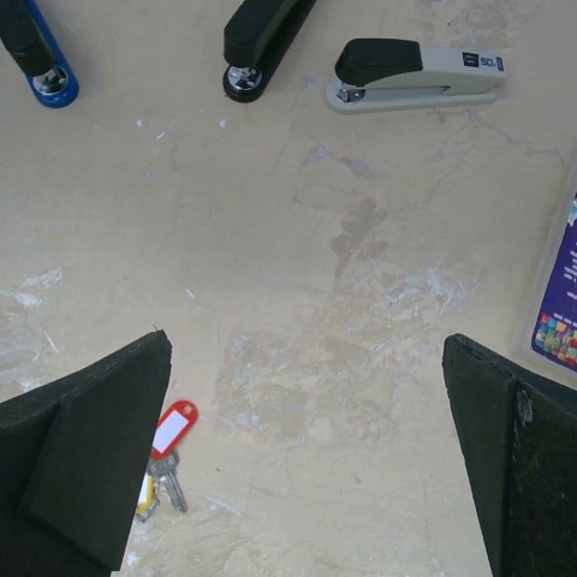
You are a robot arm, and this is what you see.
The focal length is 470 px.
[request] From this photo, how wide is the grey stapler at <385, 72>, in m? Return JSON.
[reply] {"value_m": 0.056}
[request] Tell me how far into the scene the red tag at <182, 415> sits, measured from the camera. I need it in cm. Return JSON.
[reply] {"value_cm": 36.2}
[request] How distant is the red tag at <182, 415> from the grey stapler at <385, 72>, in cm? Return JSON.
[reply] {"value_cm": 31.2}
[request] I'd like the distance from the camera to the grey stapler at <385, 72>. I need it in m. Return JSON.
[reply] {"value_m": 0.373}
